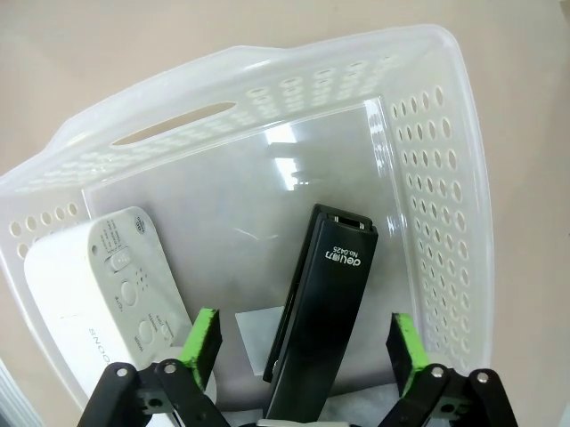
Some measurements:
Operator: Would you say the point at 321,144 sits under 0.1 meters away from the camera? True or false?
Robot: false
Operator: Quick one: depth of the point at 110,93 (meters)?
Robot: 0.176
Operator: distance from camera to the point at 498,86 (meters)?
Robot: 0.142
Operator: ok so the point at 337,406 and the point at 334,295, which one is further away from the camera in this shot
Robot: point at 337,406
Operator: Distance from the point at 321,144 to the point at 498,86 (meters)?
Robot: 0.110
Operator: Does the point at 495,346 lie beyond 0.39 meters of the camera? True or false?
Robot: false
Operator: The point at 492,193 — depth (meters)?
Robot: 0.156
